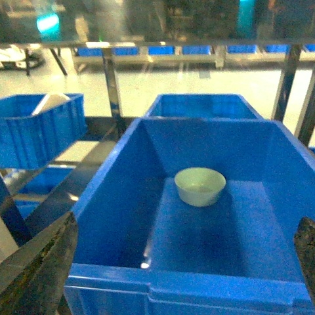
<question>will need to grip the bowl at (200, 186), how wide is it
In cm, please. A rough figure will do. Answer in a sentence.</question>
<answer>The estimated width of the bowl at (200, 186) is 11 centimetres.</answer>
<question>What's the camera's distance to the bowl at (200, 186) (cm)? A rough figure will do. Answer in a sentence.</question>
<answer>The picture puts the bowl at (200, 186) at a depth of 67 centimetres.</answer>
